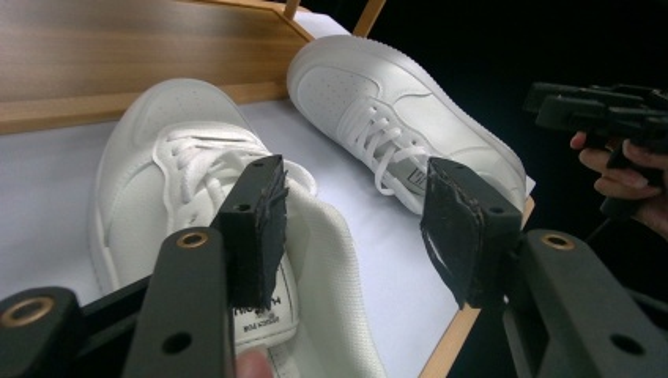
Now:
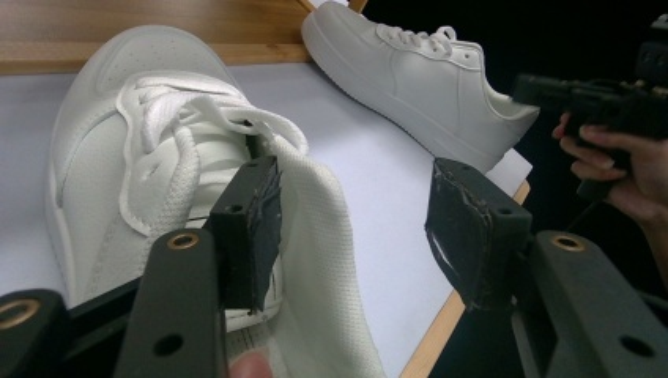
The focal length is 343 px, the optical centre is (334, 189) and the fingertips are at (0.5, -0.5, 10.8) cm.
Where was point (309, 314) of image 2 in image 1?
[323, 334]
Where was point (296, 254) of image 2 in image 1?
[310, 282]
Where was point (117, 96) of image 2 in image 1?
[152, 148]
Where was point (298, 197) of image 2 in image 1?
[310, 233]
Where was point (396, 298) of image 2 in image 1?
[404, 319]
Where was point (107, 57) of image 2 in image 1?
[141, 112]
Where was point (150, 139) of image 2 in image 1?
[188, 191]
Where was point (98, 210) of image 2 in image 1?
[143, 249]
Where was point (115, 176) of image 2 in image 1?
[157, 220]
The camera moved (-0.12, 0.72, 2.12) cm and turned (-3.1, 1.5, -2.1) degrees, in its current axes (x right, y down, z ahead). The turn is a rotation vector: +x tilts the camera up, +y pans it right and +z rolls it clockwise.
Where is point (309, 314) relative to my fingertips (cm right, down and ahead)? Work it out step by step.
Match in image 1: (323, 334)
Lens distortion: small
Corrected for the turn = (323, 334) rotated by (3.1, -1.5, 2.1) degrees = (309, 312)
Parallax in y = 312 - 314 = -2 px, too small to triangulate
Depth ~ 13.4 cm
Right of the camera = (x - centre x) * depth / focal length = (309 - 334) * 13.4 / 343 = -1.0 cm
Down from the camera = (y - centre y) * depth / focal length = (314 - 189) * 13.4 / 343 = 4.9 cm
From the fingertips = (right, down, depth) - fingertips = (-1.0, 4.9, 13.4) - (0.5, -0.5, 10.8) = (-1.5, 5.4, 2.6) cm
Is that point where the fingertips would close? no
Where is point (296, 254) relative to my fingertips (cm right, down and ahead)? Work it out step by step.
Match in image 1: (310, 282)
Lens distortion: small
Corrected for the turn = (310, 282) rotated by (3.1, -1.5, 2.1) degrees = (298, 261)
Parallax in y = 261 - 254 = 7 px, too small to triangulate
Depth ~ 13.7 cm
Right of the camera = (x - centre x) * depth / focal length = (296 - 334) * 13.7 / 343 = -1.5 cm
Down from the camera = (y - centre y) * depth / focal length = (254 - 189) * 13.7 / 343 = 2.6 cm
From the fingertips = (right, down, depth) - fingertips = (-1.5, 2.6, 13.7) - (0.5, -0.5, 10.8) = (-2.0, 3.1, 2.9) cm
Is that point where the fingertips would close? no
